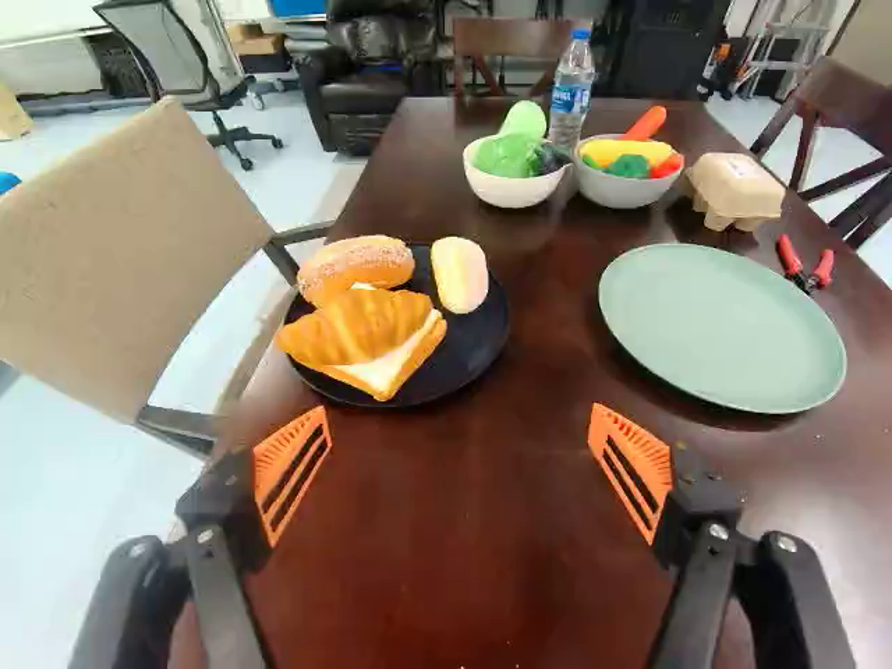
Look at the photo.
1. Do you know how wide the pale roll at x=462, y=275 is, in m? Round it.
0.06 m.
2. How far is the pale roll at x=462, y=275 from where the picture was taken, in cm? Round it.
36 cm.
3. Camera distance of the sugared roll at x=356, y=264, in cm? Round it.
37 cm.
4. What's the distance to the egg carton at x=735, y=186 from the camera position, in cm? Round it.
46 cm.
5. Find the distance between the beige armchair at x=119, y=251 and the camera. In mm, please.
476 mm.
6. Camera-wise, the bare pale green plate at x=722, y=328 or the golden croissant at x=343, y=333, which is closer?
The golden croissant.
